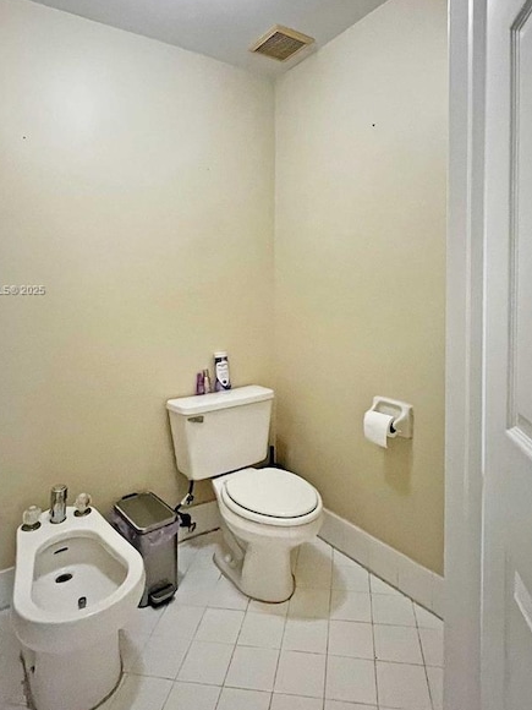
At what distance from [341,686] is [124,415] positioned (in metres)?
1.21

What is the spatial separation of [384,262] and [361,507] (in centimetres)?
105

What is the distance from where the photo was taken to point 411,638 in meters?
1.61

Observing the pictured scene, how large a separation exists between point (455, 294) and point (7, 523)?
5.90ft

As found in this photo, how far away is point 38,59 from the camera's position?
1523 millimetres

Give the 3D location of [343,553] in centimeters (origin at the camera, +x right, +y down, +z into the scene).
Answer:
(35, 86, 205)

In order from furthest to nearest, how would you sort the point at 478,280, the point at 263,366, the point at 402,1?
the point at 263,366 > the point at 402,1 > the point at 478,280

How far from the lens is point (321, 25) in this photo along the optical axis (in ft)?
5.25

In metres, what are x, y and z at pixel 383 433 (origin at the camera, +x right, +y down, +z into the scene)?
(0.44, 0.28, 1.66)

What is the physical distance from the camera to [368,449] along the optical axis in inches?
73.6

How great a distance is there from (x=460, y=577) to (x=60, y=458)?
151cm

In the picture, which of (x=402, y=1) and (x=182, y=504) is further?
(x=182, y=504)

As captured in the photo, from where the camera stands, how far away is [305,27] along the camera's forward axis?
162cm

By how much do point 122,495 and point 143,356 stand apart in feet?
1.95

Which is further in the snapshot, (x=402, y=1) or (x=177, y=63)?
(x=177, y=63)

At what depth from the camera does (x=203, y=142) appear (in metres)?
1.91

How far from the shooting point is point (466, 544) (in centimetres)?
86

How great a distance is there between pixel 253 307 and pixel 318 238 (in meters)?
0.50

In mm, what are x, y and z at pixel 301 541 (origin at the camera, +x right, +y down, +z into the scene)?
(131, 647, 1655)

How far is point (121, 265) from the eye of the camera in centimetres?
182

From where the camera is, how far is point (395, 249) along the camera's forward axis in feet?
5.30

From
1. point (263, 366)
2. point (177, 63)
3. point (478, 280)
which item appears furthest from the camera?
point (263, 366)

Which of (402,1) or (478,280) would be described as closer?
(478,280)
